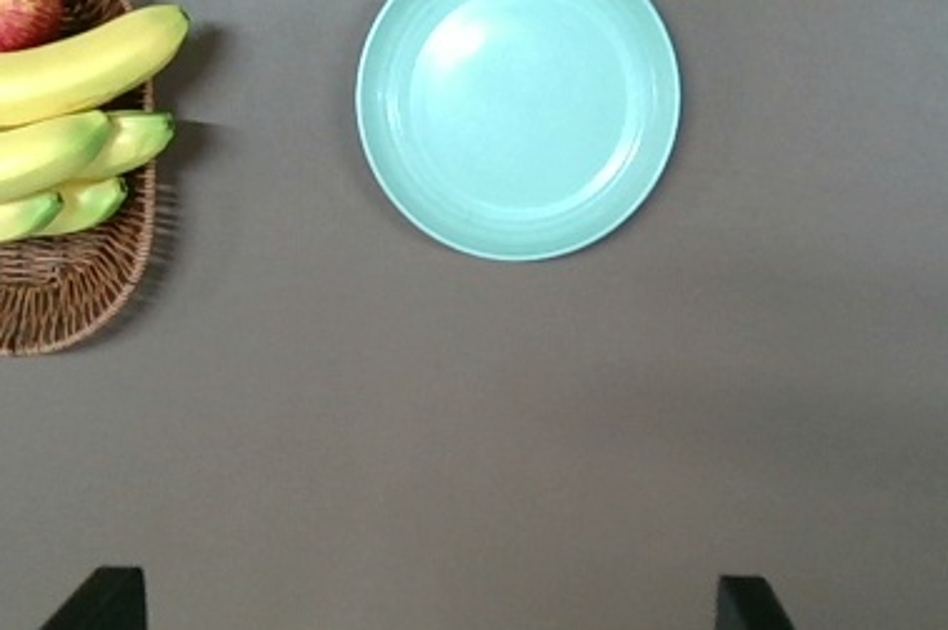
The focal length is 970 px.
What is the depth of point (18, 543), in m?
0.688
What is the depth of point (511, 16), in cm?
60.5
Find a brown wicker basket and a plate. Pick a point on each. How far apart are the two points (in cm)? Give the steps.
Brown wicker basket: at (26, 296), depth ~ 63.8 cm
Plate: at (516, 71), depth ~ 61.1 cm
Offset in the image plane ~ 35.3 cm
Depth offset = 63.8 - 61.1 = 2.7 cm
Straight-line distance = sqrt(offset in the image plane**2 + depth offset**2) = sqrt(35.3**2 + 2.7**2) = 35.4 cm
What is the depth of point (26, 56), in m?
0.542
